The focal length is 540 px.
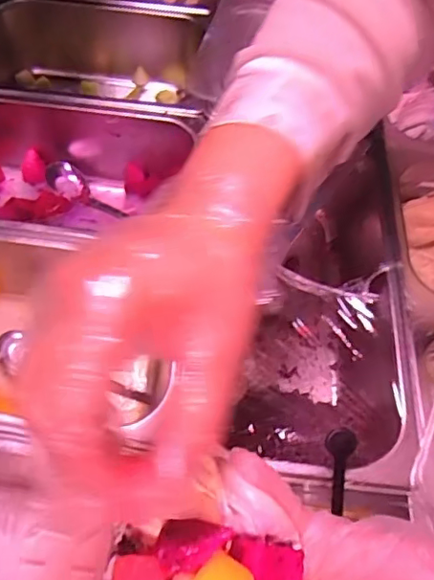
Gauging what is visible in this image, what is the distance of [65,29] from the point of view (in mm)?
604

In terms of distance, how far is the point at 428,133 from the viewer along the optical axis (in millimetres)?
666

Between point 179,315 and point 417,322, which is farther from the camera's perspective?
point 417,322

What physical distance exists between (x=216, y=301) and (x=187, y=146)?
399 mm

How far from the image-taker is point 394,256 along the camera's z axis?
595mm

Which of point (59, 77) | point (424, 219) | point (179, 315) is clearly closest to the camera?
point (179, 315)

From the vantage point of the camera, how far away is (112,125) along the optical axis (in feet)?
1.745

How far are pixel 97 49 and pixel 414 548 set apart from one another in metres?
0.606

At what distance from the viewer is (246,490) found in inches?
10.42

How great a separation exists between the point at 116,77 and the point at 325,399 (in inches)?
17.73

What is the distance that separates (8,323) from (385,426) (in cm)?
35.1

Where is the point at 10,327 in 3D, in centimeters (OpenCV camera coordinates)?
(-20.1, 3.5, 50.9)

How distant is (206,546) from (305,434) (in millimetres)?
230

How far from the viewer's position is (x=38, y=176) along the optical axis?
1.835 ft

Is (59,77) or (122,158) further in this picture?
(59,77)

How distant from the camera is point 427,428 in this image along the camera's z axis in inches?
16.04

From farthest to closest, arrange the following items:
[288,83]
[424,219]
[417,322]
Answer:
[424,219], [417,322], [288,83]

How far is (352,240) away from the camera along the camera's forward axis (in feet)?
1.945

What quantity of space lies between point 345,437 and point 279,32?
25.5 centimetres

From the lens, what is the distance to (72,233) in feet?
1.478

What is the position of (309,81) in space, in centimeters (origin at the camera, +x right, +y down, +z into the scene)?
(4.4, -10.2, 26.2)

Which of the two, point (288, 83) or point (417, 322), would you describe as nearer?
point (288, 83)

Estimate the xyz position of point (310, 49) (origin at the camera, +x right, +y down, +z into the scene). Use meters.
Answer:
(0.045, -0.122, 0.269)
